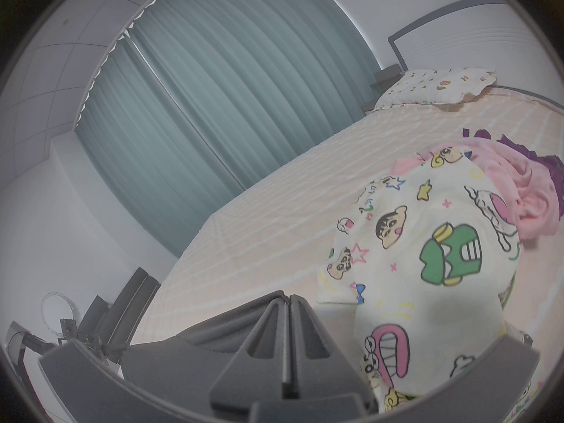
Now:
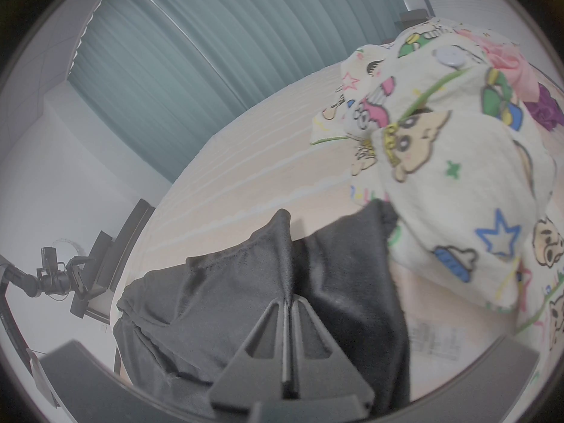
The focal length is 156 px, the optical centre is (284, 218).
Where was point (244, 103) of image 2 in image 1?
[241, 183]
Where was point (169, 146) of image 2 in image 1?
[169, 219]
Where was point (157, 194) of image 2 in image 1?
[156, 264]
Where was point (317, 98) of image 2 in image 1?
[315, 208]
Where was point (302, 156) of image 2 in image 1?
hidden
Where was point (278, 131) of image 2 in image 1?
[280, 258]
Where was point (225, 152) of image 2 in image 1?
[227, 259]
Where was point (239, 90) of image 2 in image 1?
[235, 170]
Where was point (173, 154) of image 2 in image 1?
[173, 227]
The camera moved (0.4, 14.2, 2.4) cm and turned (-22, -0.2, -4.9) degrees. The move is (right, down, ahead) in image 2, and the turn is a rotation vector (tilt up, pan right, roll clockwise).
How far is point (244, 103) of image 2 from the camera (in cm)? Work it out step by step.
In image 1: (241, 183)
Lens distortion: too large to triangulate
Estimated depth ≈ 122.3 cm
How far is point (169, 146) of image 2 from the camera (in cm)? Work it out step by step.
In image 1: (169, 219)
Lens distortion: too large to triangulate
Estimated depth ≈ 161.3 cm
